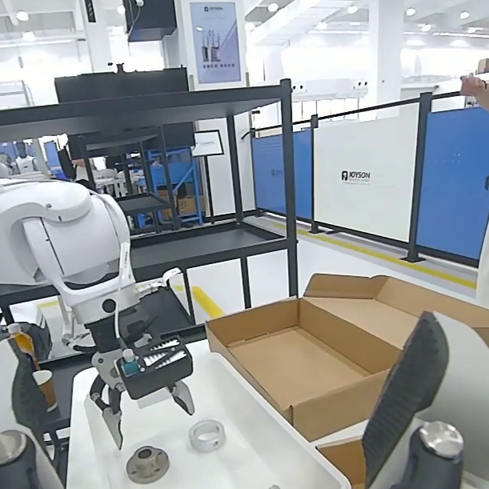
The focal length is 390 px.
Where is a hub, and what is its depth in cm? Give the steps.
Position in the image: (150, 462)
Edges: (128, 459), (166, 472)
Size in the image = √((166 - 128)² + (472 - 459)²) = 40 px
Physical size ≈ 5.2 cm
Distance = focal length × physical size / size in the image = 390 × 5.2 / 40 = 50.7 cm
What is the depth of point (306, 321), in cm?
79.0
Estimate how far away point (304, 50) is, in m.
5.315
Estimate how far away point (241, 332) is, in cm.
77.8
